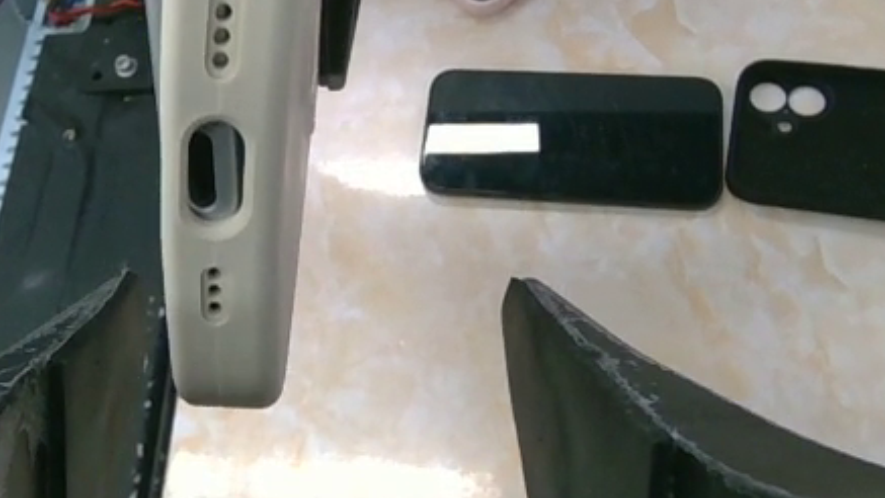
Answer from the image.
What's the distance between the bare black phone at column 578, row 138 and the cream phone case at column 219, row 169?
(a) 170.2 cm
(b) 38.4 cm
(c) 80.8 cm
Answer: b
The bare black phone at column 578, row 138: how long?
(a) 7.2 cm
(b) 14.7 cm
(c) 5.1 cm
(d) 10.3 cm
Answer: b
Which is nearer to us in this shot, the bare black phone at column 578, row 138 or the cream phone case at column 219, row 169?
(a) the bare black phone
(b) the cream phone case
Answer: b
